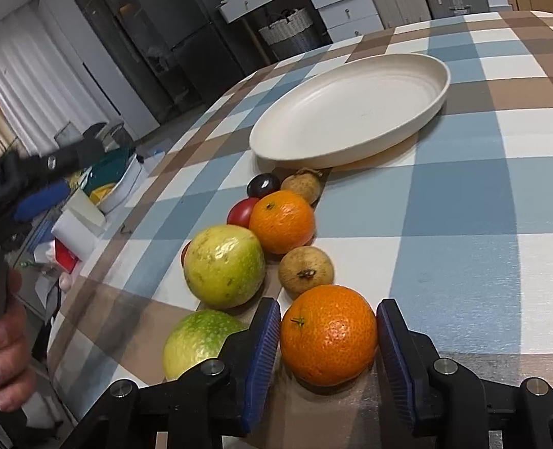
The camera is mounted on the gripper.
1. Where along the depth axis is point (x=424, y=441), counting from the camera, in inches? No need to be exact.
About 4 in
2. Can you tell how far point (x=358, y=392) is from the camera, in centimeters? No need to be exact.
About 13 cm
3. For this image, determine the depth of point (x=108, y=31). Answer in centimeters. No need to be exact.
About 293 cm
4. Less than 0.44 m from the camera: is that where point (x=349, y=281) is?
Yes
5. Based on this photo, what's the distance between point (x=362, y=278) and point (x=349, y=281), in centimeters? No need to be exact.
About 1 cm
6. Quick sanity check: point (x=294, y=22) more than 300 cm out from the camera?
No
